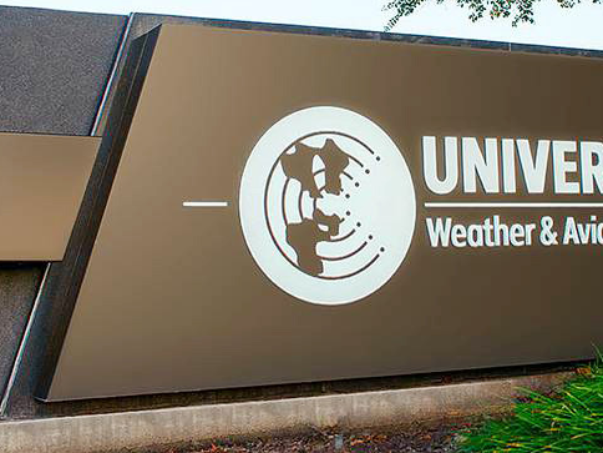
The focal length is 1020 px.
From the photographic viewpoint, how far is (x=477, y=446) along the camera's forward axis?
4.93m

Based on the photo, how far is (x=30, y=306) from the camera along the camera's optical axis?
601 cm

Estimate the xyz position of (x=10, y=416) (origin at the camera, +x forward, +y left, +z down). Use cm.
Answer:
(587, 159, 103)

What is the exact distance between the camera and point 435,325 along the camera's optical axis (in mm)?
6665

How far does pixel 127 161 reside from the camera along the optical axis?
19.3ft

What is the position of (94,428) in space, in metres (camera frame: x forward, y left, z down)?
(5.89, 1.14, 1.11)

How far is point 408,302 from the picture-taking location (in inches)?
259

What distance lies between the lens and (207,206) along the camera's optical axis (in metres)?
6.10

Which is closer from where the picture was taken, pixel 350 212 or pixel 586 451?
pixel 586 451

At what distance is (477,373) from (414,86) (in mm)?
1985

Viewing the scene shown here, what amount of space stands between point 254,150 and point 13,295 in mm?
1605

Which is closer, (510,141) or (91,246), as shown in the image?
(91,246)

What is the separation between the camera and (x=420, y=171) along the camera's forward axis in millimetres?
6613

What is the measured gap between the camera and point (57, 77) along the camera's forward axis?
6.09 metres

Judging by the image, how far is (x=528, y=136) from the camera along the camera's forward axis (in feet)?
22.7

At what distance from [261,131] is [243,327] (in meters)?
1.18

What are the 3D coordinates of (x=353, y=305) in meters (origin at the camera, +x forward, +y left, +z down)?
(6.44, -0.33, 0.49)

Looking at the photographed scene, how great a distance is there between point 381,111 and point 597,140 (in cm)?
172

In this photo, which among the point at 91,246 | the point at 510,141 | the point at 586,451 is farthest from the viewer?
the point at 510,141

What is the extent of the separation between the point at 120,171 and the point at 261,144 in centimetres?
87

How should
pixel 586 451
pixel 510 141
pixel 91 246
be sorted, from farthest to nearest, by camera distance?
pixel 510 141 > pixel 91 246 > pixel 586 451

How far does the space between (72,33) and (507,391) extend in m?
3.64
